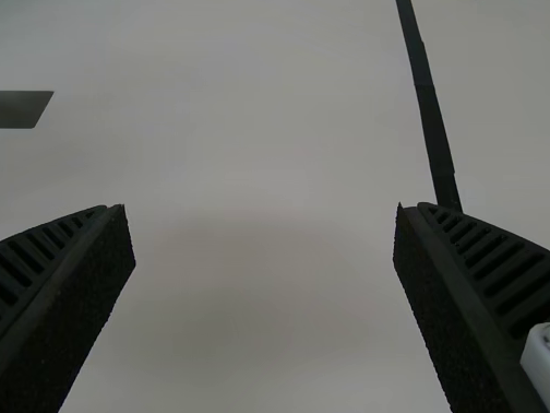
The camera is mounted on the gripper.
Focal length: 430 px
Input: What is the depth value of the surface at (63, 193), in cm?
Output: Roughly 32.6 centimeters from the viewpoint.
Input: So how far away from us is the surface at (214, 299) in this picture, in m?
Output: It's about 0.281 meters away.
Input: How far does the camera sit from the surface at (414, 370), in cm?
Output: It's about 25.8 centimeters away.
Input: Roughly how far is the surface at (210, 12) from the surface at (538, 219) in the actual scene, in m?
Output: The distance is about 0.385 meters.
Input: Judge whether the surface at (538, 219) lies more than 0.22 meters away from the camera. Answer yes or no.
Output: yes
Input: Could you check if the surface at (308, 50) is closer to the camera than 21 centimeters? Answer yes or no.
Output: no
